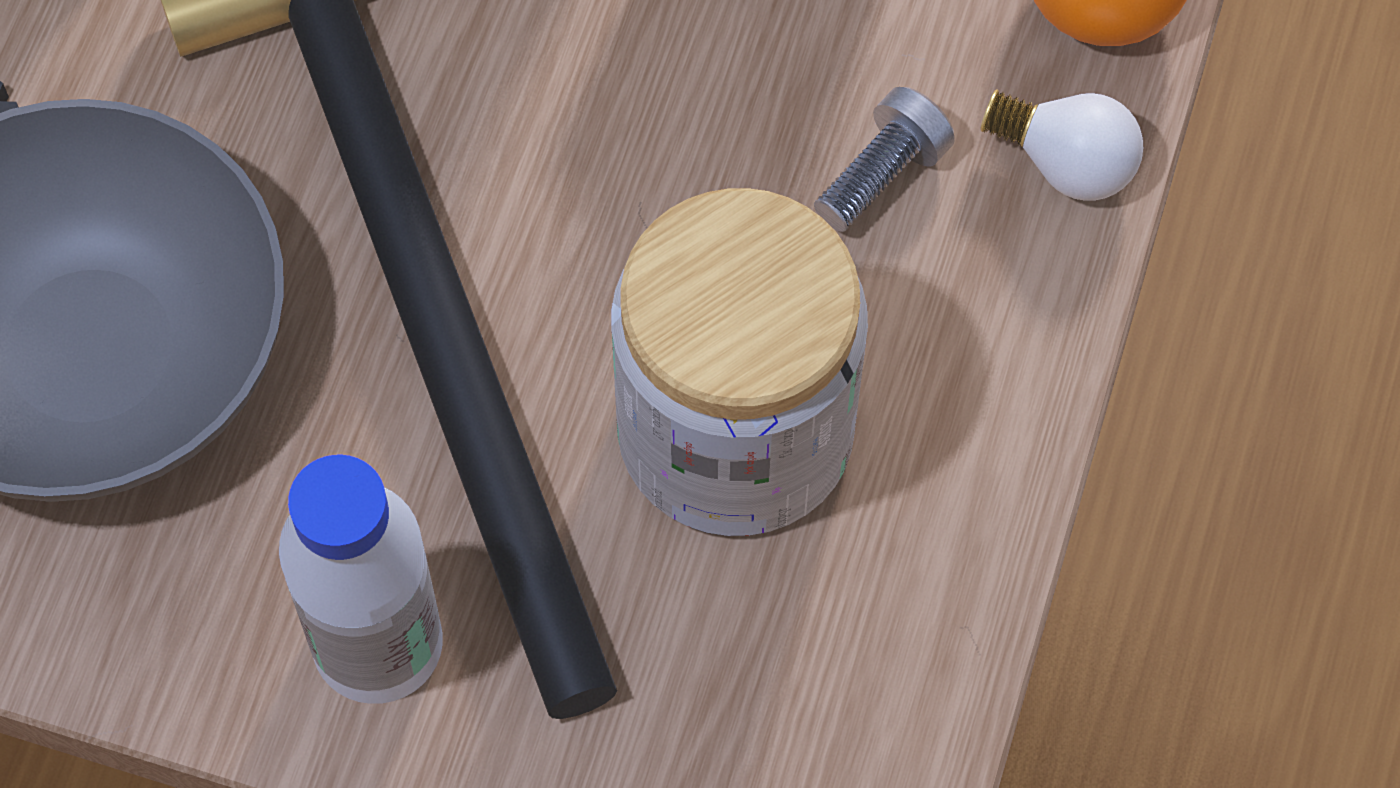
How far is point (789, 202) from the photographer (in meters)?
1.043

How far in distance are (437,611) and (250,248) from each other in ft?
0.500

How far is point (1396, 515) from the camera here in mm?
2079

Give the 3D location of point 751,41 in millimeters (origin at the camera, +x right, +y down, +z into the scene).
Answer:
(19, -133, 1200)

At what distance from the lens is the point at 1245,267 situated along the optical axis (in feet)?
7.047

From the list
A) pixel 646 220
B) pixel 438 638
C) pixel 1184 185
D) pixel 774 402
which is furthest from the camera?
pixel 1184 185

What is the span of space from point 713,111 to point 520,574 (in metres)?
0.204

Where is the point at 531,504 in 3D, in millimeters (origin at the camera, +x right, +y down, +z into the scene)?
(-58, 38, 1102)

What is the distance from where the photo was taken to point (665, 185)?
3.860ft

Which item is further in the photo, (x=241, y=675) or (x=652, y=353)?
(x=241, y=675)

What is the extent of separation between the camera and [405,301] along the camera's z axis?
113.5cm

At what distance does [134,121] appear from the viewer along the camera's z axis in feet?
3.726

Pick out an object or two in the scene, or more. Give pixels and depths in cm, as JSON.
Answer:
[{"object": "jar", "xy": [738, 361], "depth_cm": 102.1}, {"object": "bulb", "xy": [1072, 141], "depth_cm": 114.4}]

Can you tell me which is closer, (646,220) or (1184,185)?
(646,220)

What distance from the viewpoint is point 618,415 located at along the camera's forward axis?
1099mm

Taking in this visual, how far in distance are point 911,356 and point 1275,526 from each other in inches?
38.48

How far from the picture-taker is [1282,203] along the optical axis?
2.167m

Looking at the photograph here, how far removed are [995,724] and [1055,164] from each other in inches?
8.08
